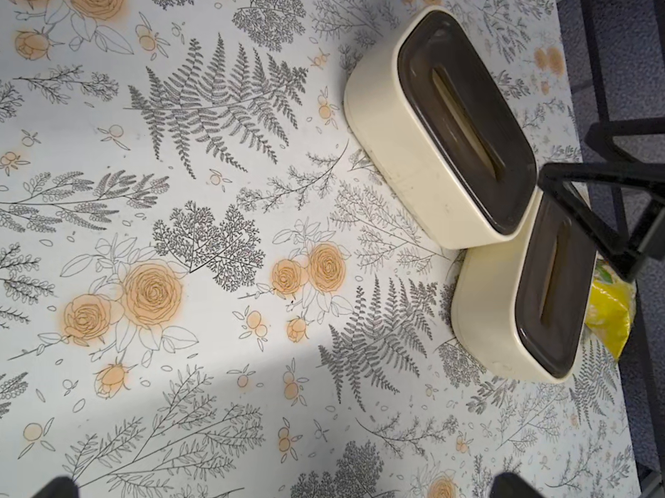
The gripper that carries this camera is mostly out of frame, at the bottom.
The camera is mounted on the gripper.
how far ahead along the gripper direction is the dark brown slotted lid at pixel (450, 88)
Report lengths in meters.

0.32 meters.

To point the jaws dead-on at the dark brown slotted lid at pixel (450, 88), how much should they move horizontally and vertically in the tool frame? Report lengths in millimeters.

Right by 147 millimeters; up by 43 millimeters.

